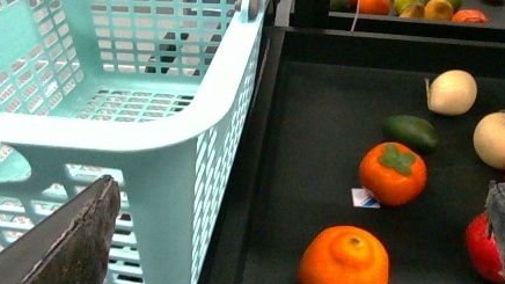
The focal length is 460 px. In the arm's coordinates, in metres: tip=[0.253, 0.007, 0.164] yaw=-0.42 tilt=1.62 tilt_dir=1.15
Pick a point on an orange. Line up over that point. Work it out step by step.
Orange: at (343, 275)
Where the gripper would land: below the image
Gap right in the image: about 0.080 m
Gap up in the image: about 0.236 m
Image right, in the arm's axes = (cos(yaw), sin(yaw)) = (cos(-0.42), sin(-0.42)) = (0.913, -0.408)
Image up, in the arm's axes = (-sin(yaw), cos(yaw)) = (0.408, 0.913)
Move = gap right * image right + gap up * image up = 0.080 * (0.913, -0.408) + 0.236 * (0.408, 0.913) = (0.169, 0.183) m
New position = tip + move = (0.253, 0.007) + (0.169, 0.183) = (0.422, 0.190) m
Length of the move = sqrt(0.169^2 + 0.183^2) = 0.249 m
Lined up already (within 0.02 m)? 0.249 >= 0.02, so no
